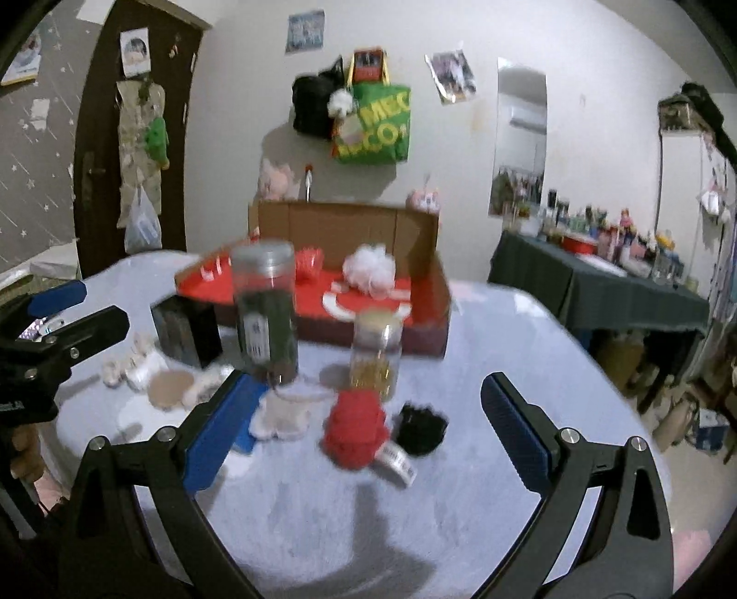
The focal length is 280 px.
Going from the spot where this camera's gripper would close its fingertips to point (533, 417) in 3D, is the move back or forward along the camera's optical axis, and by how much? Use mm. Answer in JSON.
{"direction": "back", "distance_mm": 56}

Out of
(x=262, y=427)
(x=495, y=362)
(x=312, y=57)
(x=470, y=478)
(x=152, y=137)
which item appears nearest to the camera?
(x=470, y=478)

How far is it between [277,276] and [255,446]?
13.5 cm

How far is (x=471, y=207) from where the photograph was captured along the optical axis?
1.293 m

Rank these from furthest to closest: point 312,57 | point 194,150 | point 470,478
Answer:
point 194,150, point 312,57, point 470,478

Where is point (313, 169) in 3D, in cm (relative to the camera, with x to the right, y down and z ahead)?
(-26.5, -62.6, 131.5)

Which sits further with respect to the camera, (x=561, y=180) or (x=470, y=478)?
(x=561, y=180)

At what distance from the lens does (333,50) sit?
1052 millimetres

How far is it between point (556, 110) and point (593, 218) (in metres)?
0.609

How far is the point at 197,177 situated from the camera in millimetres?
1380

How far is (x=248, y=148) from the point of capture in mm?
1296

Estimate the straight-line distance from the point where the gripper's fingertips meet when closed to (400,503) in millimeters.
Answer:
105

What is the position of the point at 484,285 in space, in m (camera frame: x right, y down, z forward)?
(0.246, -0.017, 0.559)

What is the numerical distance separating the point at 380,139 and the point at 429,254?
0.777m

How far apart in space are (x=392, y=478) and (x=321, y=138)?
141.6cm

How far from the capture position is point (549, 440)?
62mm

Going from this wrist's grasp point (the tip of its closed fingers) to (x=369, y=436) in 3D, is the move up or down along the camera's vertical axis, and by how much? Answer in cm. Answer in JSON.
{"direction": "down", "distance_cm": 6.1}

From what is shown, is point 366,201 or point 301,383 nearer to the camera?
point 301,383

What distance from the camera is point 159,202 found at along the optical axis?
119.7 cm

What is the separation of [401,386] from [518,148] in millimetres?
1403

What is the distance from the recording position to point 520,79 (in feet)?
3.237

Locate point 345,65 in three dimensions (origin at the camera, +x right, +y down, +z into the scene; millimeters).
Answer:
(-105, -1139, 1076)

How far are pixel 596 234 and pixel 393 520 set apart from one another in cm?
145.3

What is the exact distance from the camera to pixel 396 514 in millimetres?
141

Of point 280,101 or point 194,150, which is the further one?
point 194,150

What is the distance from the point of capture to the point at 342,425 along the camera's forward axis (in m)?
0.183

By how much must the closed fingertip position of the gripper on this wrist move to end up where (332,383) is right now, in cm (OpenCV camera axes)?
(-3.3, 4.9, 13.4)
